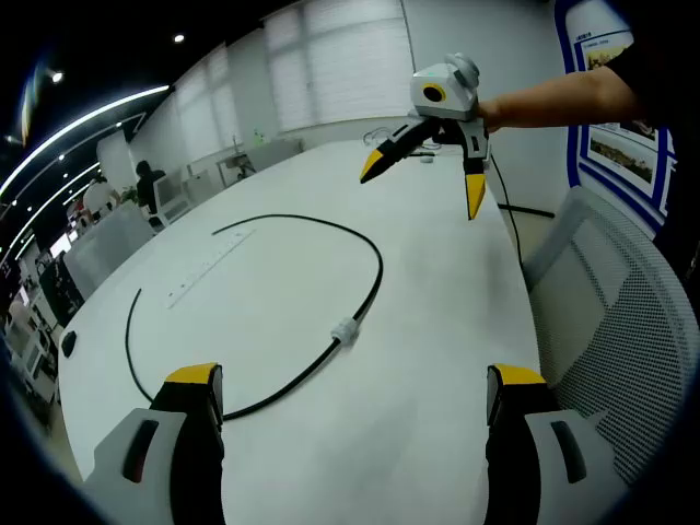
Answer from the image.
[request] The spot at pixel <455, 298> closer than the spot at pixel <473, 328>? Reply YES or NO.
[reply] NO
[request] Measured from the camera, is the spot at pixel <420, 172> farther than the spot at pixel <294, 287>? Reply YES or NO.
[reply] YES
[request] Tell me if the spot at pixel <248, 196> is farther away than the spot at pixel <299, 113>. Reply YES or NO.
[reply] NO
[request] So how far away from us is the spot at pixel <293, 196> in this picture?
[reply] 71.5 cm or so.
